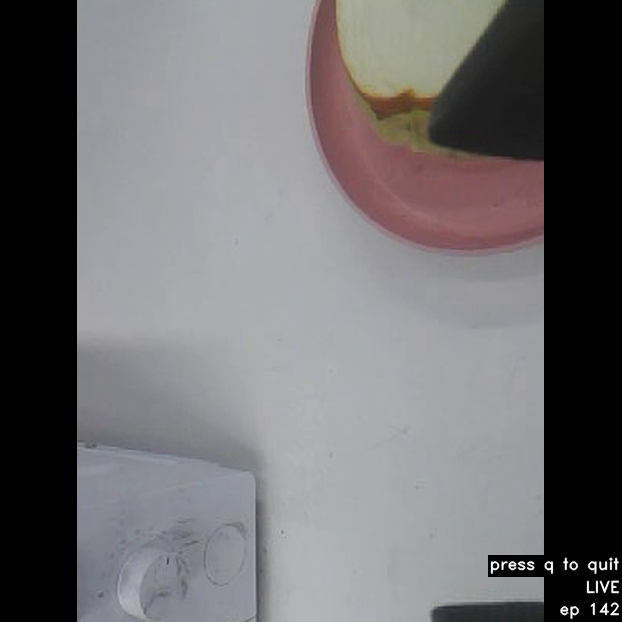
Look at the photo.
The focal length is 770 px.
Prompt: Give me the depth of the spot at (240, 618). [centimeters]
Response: roughly 46.0 cm

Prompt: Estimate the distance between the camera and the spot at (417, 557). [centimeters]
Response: roughly 42.4 cm

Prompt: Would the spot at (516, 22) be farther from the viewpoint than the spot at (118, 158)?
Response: no

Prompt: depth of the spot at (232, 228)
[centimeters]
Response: roughly 51.1 cm

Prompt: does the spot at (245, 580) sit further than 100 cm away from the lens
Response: no

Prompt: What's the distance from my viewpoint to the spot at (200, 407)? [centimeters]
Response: roughly 52.7 cm

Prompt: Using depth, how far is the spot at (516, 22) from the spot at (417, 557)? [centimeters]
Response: roughly 37.2 cm

